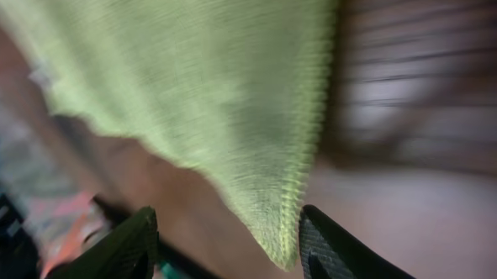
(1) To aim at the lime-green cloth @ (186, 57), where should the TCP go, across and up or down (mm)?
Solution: 16 to the left and 50 up
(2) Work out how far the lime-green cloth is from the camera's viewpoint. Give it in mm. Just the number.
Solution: 113
